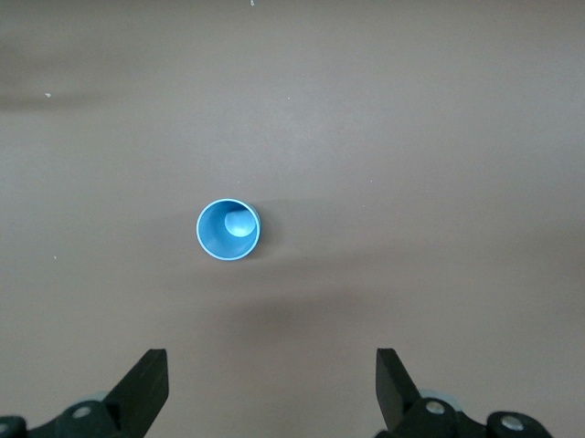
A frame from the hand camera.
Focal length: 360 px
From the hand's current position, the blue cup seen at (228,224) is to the left.
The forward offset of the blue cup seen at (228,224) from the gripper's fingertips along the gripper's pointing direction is 0.391 meters.
